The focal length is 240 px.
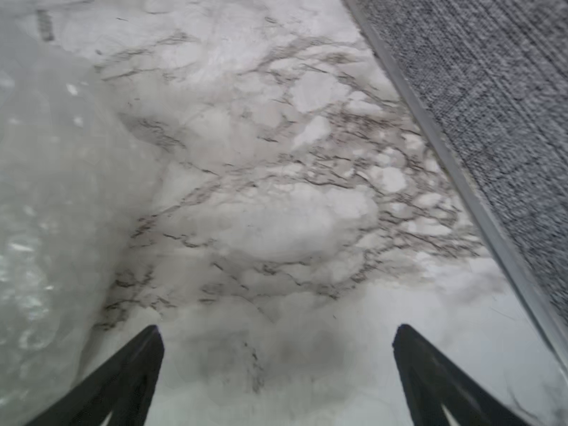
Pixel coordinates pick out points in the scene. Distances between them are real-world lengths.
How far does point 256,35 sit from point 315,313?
236 mm

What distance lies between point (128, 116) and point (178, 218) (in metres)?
0.089

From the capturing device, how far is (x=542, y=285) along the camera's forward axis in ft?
0.581

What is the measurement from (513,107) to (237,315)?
24.3cm

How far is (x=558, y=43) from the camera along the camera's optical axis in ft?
0.519

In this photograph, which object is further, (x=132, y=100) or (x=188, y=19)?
(x=188, y=19)

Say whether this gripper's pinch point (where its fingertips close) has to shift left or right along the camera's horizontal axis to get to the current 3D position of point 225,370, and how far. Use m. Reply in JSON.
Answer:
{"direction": "left", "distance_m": 0.030}

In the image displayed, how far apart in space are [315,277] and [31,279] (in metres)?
0.134

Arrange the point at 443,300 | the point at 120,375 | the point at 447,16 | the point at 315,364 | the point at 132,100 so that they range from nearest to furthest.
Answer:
the point at 120,375 < the point at 315,364 < the point at 443,300 < the point at 132,100 < the point at 447,16

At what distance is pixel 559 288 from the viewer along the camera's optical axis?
0.172 meters

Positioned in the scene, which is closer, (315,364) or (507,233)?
(315,364)

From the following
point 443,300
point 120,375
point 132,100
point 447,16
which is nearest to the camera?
point 120,375

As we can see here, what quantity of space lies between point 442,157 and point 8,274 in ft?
0.889

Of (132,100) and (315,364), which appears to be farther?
(132,100)

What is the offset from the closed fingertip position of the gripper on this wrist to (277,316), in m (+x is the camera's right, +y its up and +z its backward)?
(-0.003, -0.009, -0.048)

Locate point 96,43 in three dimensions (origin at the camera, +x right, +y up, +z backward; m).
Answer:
(-0.161, 0.136, -0.198)

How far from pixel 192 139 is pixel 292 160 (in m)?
0.077

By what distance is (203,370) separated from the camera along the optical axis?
0.130 m

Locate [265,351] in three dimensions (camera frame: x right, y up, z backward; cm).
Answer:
(-1.1, -7.3, -13.7)

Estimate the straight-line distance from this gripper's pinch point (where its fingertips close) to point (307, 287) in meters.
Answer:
0.059

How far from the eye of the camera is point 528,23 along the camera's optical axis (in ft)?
0.551

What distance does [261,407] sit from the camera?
0.419ft

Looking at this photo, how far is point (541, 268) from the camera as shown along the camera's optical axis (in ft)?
0.586

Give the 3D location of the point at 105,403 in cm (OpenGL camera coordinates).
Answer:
(-5.0, -5.0, -6.7)

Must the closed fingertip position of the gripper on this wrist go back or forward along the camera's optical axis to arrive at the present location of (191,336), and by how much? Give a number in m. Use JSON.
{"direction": "forward", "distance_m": 0.038}

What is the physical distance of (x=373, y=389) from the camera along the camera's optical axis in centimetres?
13.8

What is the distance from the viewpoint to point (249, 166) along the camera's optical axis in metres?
0.177
